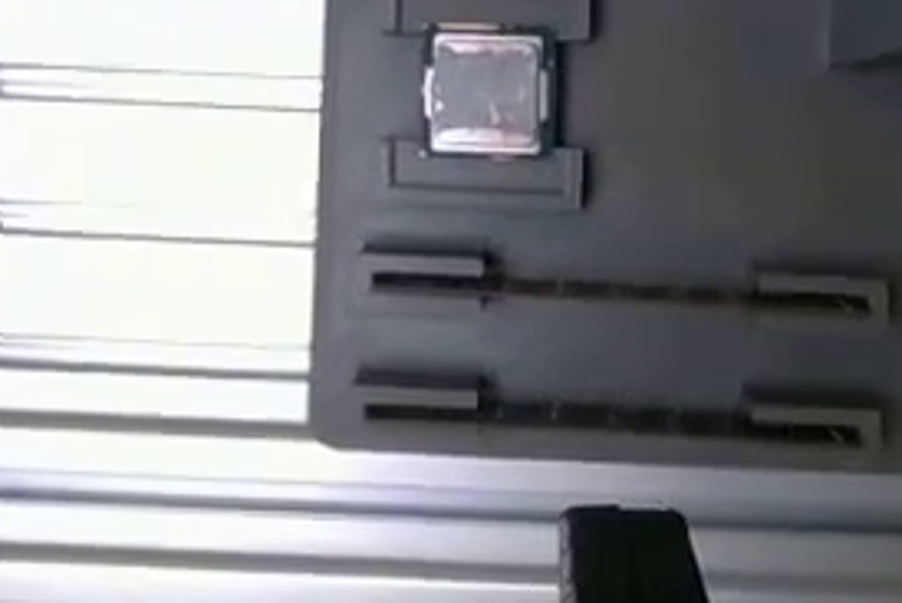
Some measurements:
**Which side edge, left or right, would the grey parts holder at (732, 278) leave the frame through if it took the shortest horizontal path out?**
Right.

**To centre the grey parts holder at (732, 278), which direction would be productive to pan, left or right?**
Right.

